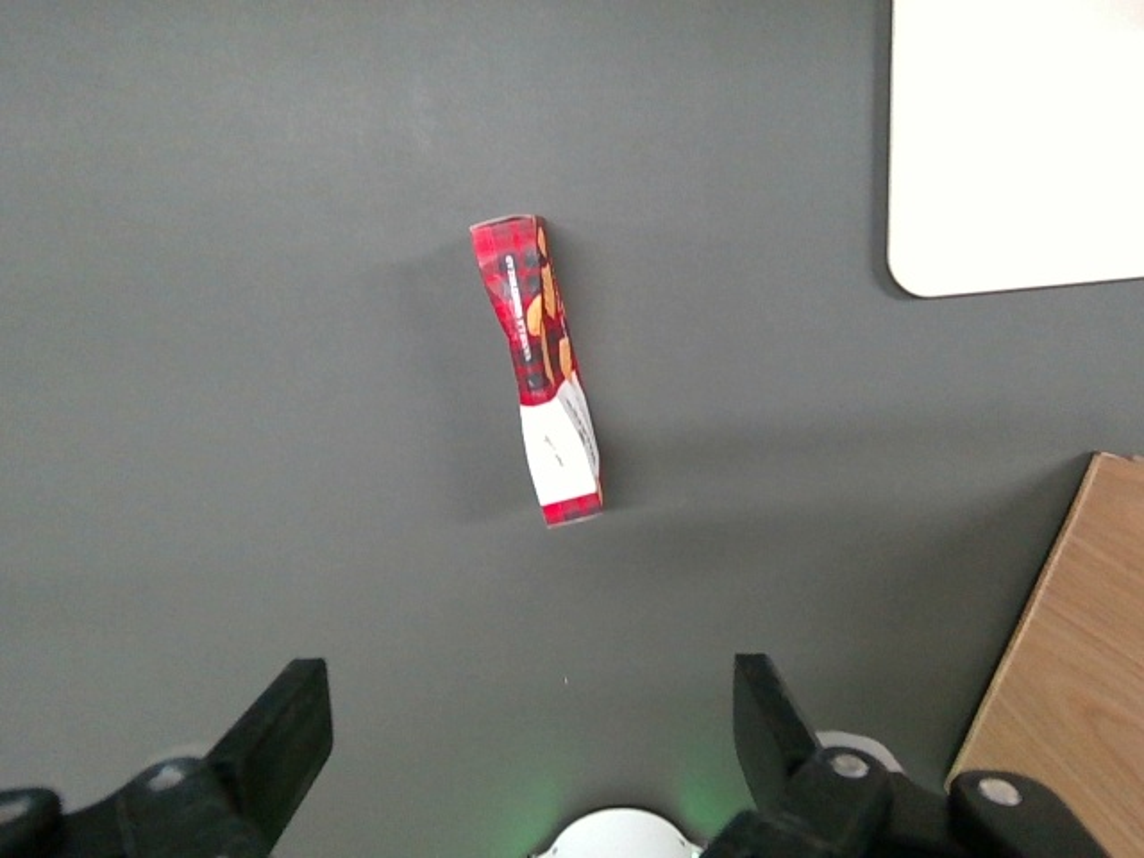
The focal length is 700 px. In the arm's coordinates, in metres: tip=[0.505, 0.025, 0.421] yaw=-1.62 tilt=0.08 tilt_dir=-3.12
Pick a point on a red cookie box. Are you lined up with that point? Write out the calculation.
Red cookie box: at (542, 374)
Spot straight below the gripper: (554, 397)
Gap right in the picture: about -0.008 m
Gap up in the picture: about 0.018 m
Picture right, in the arm's axes = (cos(yaw), sin(yaw)) = (cos(-1.62), sin(-1.62)) = (-0.049, -0.999)
Picture up, in the arm's axes = (-sin(yaw), cos(yaw)) = (0.999, -0.049)
Move = gap right * picture right + gap up * picture up = -0.008 * (-0.049, -0.999) + 0.018 * (0.999, -0.049) = (0.018, 0.007) m
Target = tip + move = (0.505, 0.025) + (0.018, 0.007) = (0.523, 0.032) m
Distance to move = sqrt(0.018^2 + 0.007^2) = 0.019 m
Lined up (within 0.02 m)? 0.019 < 0.02, so yes
